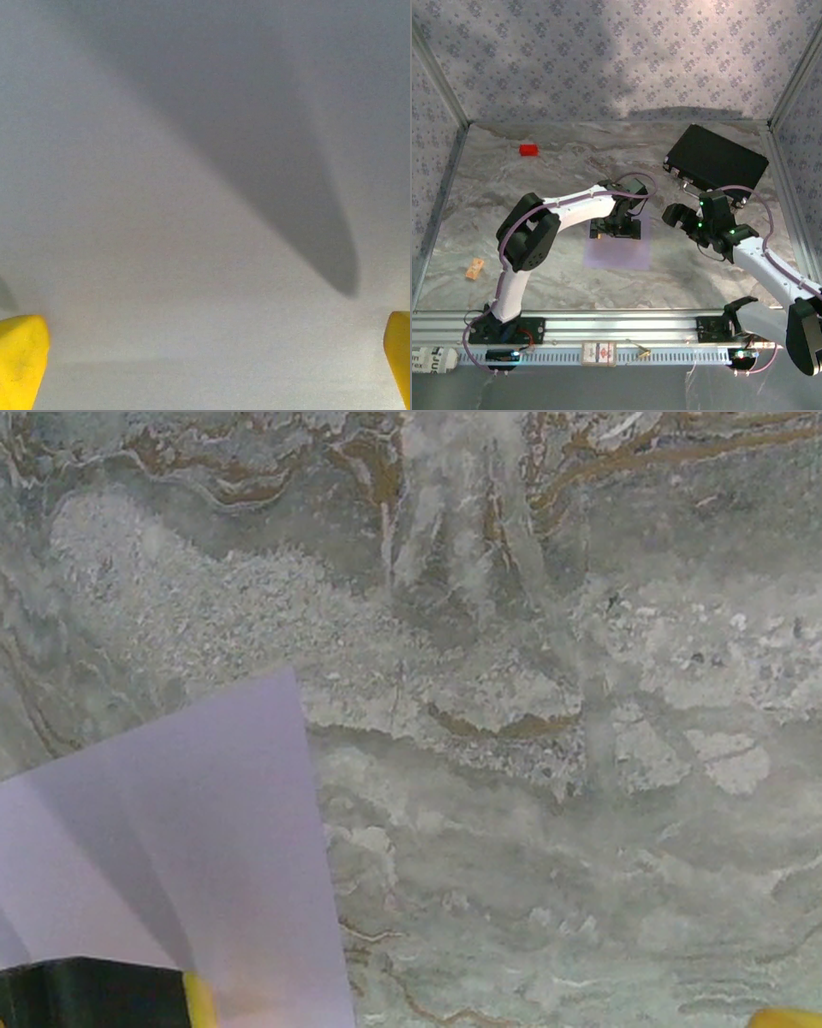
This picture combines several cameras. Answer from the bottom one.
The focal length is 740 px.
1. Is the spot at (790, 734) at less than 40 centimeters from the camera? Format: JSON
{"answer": true}
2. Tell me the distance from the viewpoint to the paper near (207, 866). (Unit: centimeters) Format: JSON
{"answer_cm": 23.5}
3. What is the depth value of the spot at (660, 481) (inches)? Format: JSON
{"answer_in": 6.4}
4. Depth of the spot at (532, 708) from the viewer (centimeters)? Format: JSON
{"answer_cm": 17.7}
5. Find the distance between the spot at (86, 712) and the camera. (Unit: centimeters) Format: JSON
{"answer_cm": 27.4}
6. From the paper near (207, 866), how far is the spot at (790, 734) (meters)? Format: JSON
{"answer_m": 0.171}
